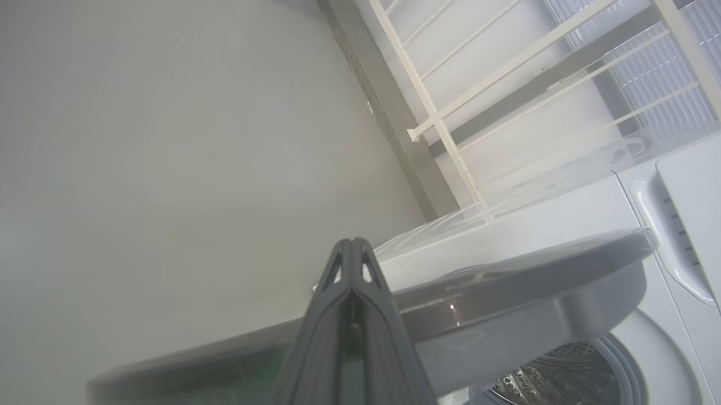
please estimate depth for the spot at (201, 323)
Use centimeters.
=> 55.6 centimeters
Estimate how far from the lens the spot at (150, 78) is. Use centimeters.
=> 68.2 centimeters
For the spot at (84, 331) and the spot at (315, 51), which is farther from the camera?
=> The spot at (315, 51)
